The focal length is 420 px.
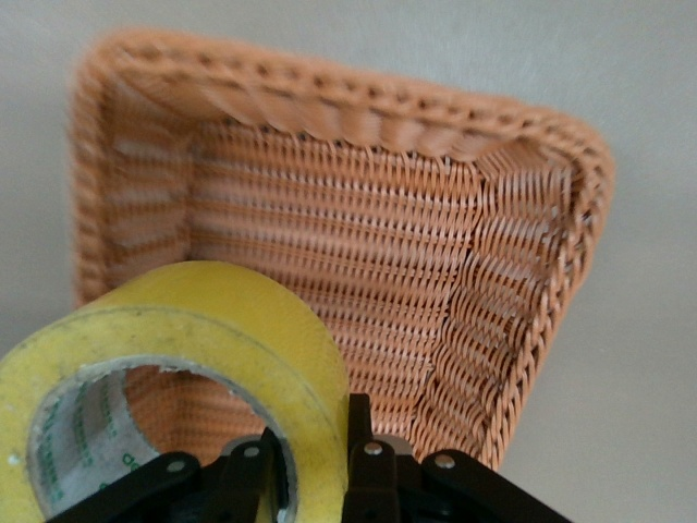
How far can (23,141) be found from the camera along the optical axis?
0.238m

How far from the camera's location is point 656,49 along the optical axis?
226mm

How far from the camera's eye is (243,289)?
0.132 meters

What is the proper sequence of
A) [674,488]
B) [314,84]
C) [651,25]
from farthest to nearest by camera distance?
[674,488] > [651,25] > [314,84]

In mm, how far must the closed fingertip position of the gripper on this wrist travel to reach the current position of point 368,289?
116

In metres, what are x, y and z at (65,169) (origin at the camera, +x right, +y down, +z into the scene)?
(-0.166, -0.055, 0.243)

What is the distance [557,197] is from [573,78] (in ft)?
0.250

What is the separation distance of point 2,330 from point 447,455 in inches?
12.10

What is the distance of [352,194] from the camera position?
0.811ft

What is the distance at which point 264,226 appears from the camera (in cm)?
25.3

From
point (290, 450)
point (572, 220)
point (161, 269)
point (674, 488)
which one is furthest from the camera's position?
point (674, 488)

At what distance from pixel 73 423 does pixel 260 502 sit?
8.9 centimetres

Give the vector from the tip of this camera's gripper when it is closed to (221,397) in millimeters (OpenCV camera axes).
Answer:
(-80, 34, 131)

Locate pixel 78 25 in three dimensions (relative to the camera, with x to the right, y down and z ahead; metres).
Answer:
(-0.142, -0.124, 0.218)

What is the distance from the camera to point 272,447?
12.1 centimetres

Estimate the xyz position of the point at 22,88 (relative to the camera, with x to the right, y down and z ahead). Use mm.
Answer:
(-180, -95, 228)

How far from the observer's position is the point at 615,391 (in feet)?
0.990

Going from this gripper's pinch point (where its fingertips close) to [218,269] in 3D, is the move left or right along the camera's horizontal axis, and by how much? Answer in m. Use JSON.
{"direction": "left", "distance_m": 0.033}

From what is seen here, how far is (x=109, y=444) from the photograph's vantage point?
159mm

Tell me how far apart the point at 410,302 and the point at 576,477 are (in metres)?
0.207

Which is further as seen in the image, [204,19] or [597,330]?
[597,330]

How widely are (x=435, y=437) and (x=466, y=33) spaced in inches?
9.89

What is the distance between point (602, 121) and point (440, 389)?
190 millimetres

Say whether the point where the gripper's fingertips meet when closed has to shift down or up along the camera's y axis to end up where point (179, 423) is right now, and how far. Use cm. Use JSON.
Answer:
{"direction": "down", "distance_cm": 5.5}

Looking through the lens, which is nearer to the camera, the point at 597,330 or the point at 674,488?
the point at 597,330

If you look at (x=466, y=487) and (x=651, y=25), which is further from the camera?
(x=651, y=25)

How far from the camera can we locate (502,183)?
0.235 metres
